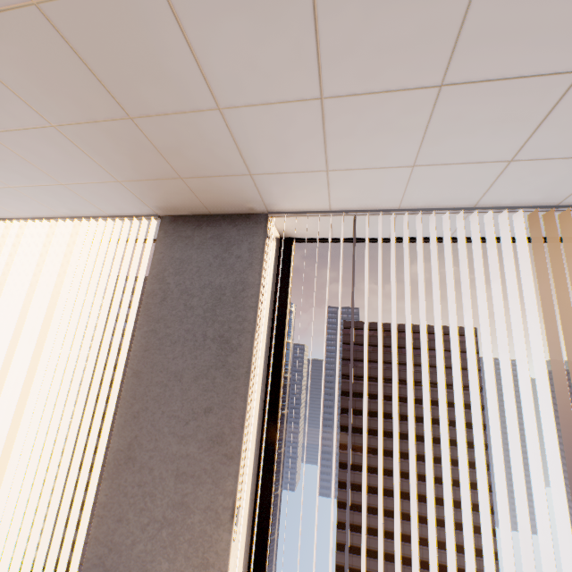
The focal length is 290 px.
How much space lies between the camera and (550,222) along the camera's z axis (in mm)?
2123

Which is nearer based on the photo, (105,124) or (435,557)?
(105,124)

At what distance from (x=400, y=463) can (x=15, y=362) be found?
94.7 m

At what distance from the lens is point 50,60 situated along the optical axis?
124 cm

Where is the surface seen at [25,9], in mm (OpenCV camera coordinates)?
(-965, -1025, 1060)

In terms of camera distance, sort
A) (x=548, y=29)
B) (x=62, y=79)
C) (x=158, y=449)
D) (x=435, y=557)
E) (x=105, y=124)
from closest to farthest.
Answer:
(x=548, y=29), (x=62, y=79), (x=105, y=124), (x=158, y=449), (x=435, y=557)

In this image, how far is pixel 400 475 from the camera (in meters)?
49.0

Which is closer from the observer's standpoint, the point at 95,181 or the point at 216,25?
the point at 216,25

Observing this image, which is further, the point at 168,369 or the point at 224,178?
the point at 168,369

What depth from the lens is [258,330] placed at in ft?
6.81

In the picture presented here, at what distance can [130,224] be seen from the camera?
278 centimetres

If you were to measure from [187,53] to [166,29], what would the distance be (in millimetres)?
98

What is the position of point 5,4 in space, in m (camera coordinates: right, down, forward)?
(-1.03, -1.03, 1.05)

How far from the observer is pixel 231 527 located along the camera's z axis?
5.80 ft

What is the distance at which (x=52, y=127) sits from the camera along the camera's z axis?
1.62 m

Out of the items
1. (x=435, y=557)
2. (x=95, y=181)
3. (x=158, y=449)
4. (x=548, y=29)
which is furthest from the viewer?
(x=435, y=557)

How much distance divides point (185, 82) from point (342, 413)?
58.7 m

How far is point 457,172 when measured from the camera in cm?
170

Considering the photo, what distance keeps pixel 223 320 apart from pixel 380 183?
1452 mm

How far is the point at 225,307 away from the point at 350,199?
1.22 meters

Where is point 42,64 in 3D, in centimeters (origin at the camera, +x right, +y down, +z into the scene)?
(-108, -98, 126)

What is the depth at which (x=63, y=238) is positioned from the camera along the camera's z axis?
129 inches

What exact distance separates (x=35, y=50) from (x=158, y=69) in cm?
51
